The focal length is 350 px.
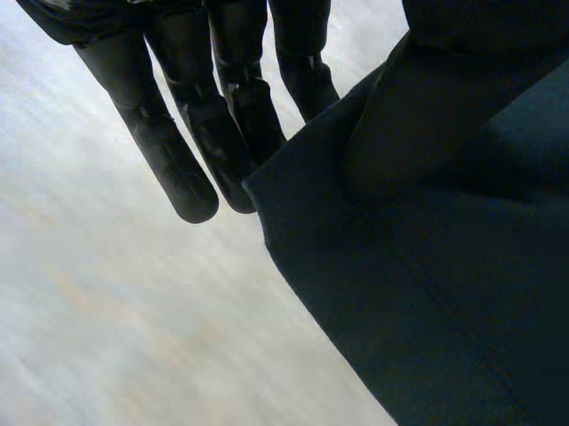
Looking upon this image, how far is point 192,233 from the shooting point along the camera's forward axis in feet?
1.786

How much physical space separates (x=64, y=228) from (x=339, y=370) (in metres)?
0.475

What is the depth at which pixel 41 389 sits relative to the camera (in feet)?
1.610

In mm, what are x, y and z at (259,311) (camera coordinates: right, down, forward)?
(-39, 141, 517)

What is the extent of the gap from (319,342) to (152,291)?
260 mm

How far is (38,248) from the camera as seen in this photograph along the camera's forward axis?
54.0 centimetres

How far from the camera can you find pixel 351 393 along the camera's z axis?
490 mm

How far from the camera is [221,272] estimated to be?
53.0 cm

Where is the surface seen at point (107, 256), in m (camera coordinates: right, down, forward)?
(-0.275, 0.063, 0.536)

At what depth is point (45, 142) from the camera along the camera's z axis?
1.928 feet

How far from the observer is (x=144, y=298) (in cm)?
52.0

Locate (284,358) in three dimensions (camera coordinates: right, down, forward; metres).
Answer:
(-0.001, 0.205, 0.501)

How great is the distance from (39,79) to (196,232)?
1.359ft

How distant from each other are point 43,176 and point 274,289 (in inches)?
16.74

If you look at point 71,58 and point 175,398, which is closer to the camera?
point 175,398

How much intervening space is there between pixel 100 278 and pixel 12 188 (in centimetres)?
22.0

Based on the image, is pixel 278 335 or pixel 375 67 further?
pixel 375 67

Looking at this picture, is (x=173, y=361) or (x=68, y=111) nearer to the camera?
(x=173, y=361)

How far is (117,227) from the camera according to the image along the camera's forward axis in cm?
54.7

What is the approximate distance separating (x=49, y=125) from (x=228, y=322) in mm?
459

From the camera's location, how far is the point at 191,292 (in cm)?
52.3
